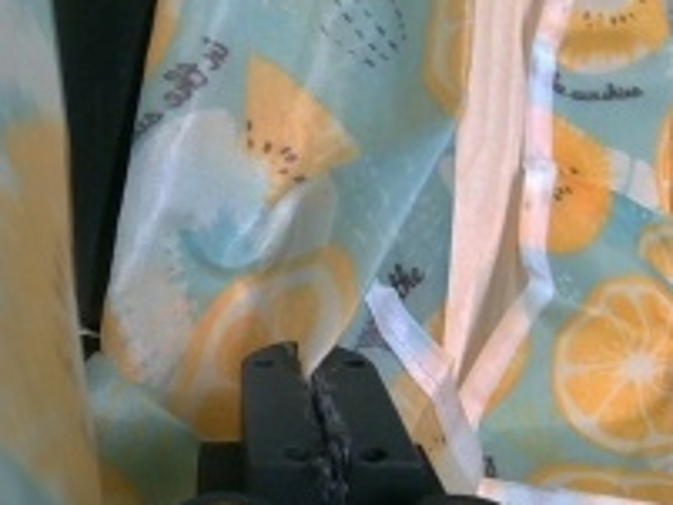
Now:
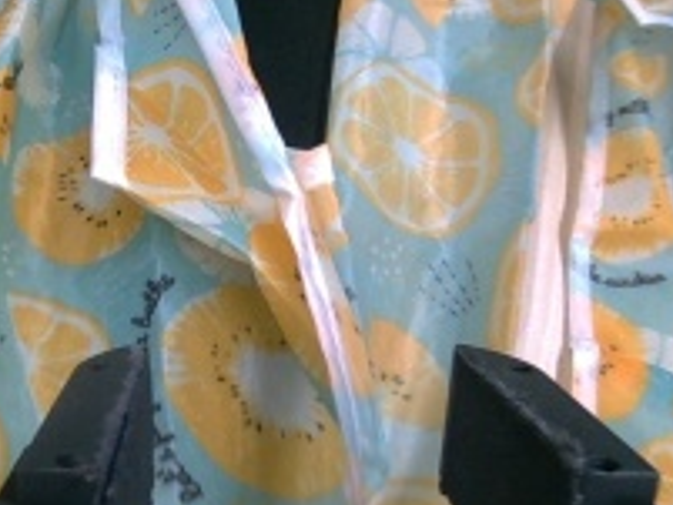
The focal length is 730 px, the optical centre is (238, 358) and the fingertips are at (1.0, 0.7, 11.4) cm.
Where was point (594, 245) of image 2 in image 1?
[560, 49]
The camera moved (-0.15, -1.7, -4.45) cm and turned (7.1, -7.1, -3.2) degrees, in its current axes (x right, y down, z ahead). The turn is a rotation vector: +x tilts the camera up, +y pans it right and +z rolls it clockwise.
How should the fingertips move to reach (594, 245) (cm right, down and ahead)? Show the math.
In image 1: (560, 49)
Lens distortion: small
Corrected for the turn = (560, 49) rotated by (-7.1, 7.1, 3.2) degrees = (673, 156)
Parallax in y = 156 - 245 = -89 px
Pixels from centre = 156 - 358 = -202 px
Depth = (focal length × move down - pixels from centre × move ahead) / parallax = (730 × (-1.7) - (-202) × (-4.45)) / (-89) = (-1241 - 898.9) / (-89) = -2139.9 / (-89) = 24.0 cm
Right of the camera = (x - centre x) × depth / focal length = (594 - 238) × 24.0 / 730 = 11.7 cm
Down from the camera = (y - centre y) × depth / focal length = (245 - 358) × 24.0 / 730 = -3.7 cm
From the fingertips = (right, down, depth) - fingertips = (11.7, -3.7, 24.0) - (1.0, 0.7, 11.4) = (10.7, -4.4, 12.6) cm
If I closed now, would that point be between the fingertips? no
